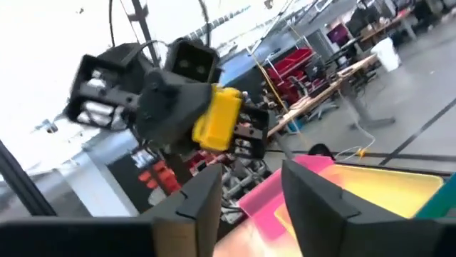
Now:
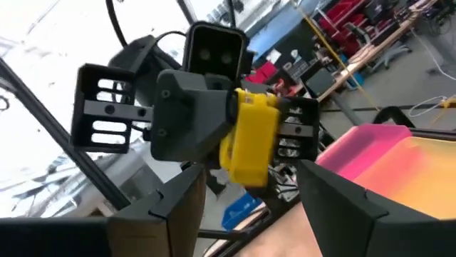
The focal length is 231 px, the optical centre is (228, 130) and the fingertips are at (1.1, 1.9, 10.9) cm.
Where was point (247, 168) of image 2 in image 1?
[217, 137]
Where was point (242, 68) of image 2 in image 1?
[212, 78]
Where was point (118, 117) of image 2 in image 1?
[109, 99]
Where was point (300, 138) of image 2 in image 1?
[252, 140]
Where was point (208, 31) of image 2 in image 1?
[189, 47]
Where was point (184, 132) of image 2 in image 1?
[164, 116]
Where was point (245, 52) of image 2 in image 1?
[215, 68]
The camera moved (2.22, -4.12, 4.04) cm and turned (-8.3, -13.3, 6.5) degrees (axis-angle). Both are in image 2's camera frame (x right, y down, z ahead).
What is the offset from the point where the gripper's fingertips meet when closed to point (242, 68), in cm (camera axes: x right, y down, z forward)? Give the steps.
Match in image 1: (212, 78)
Lens distortion: small
With the camera's turn undone = (212, 78) rotated by (8.3, 13.3, -6.5) degrees = (258, 40)
Shift in y = 40 - 68 = -28 px
Pixels from centre = 40 - 130 = -90 px
Depth = (focal length · move down - pixels from centre · move ahead) / shift = (231 · (-4.12) - (-90) · 4.04) / (-28) = (-951.72 - (-363.6)) / (-28) = -588.12 / (-28) = 21.0 cm
Right of the camera = (x - centre x) · depth / focal length = (242 - 228) · 21.0 / 231 = 1.3 cm
Down from the camera = (y - centre y) · depth / focal length = (68 - 130) · 21.0 / 231 = -5.6 cm
Offset = (right, down, depth) - fingertips = (1.3, -5.6, 21.0) - (1.1, 1.9, 10.9) = (0.2, -7.5, 10.1) cm
If I closed now, would that point be between the fingertips? no
